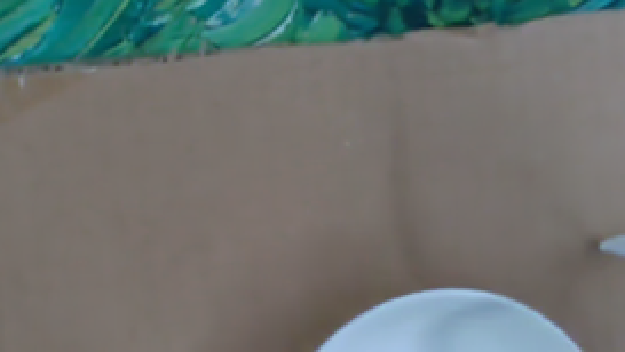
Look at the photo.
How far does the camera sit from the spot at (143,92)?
296 millimetres
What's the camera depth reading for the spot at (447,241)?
317 millimetres
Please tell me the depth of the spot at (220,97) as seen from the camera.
301 millimetres
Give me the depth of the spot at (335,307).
311 millimetres
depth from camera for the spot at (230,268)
304 millimetres
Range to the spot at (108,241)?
296 millimetres
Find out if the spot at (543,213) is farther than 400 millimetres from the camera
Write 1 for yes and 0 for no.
0
